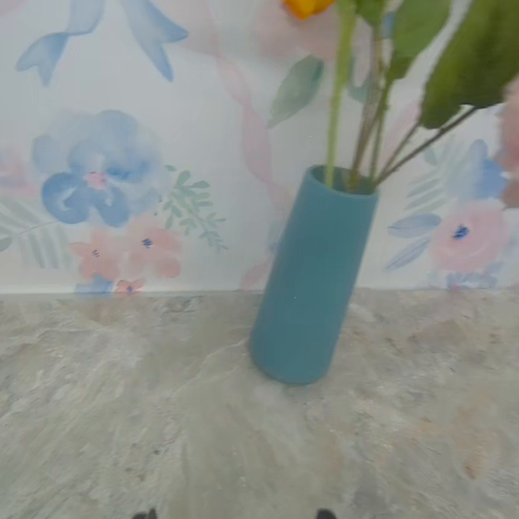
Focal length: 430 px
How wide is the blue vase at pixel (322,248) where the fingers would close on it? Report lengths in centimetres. 8.3
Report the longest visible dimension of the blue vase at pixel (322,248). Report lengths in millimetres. 223
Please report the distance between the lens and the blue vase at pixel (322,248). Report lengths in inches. 15.8
